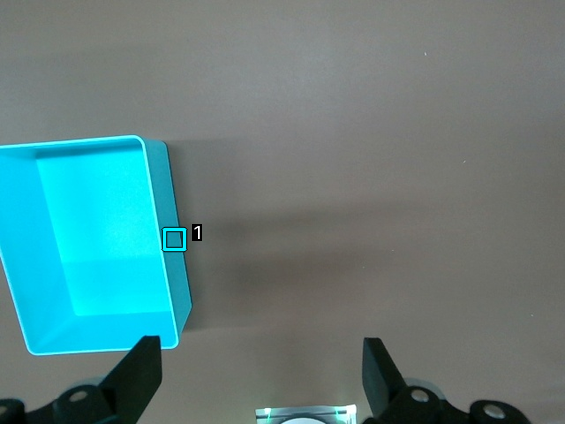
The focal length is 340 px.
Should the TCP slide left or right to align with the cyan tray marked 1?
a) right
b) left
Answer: b)
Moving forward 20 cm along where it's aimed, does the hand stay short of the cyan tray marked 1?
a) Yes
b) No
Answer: a)
